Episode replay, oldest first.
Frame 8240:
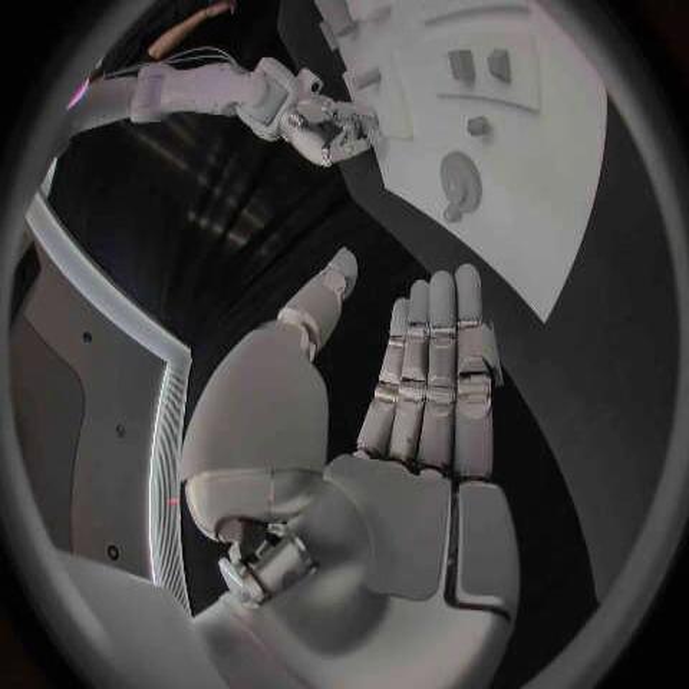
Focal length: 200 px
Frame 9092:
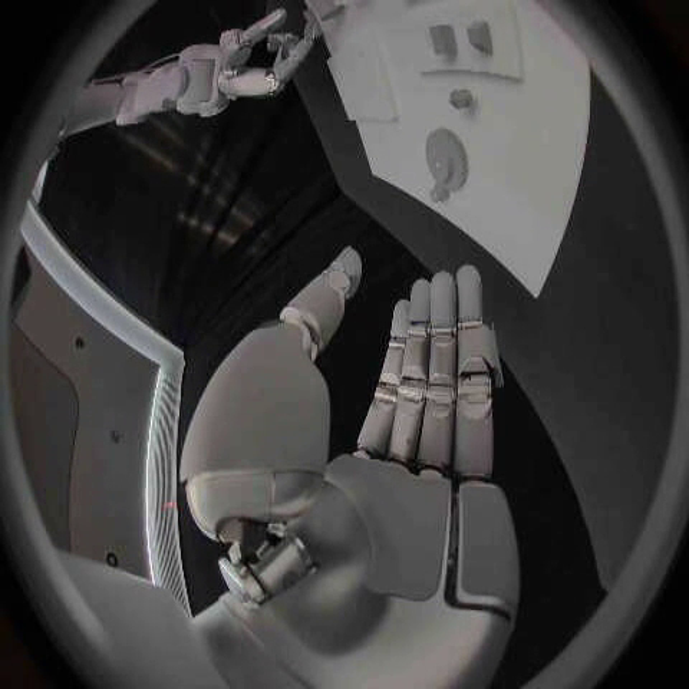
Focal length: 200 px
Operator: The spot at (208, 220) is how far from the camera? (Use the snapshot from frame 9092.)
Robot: about 0.656 meters
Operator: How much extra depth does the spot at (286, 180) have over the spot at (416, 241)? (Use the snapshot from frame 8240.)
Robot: about 0.323 meters
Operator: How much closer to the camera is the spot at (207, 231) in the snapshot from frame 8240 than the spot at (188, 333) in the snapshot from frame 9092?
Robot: 0.329 meters
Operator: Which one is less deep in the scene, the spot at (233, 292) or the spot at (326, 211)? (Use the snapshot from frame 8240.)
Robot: the spot at (326, 211)
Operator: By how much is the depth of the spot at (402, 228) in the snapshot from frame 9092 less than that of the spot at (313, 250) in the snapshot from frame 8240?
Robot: 0.528 meters
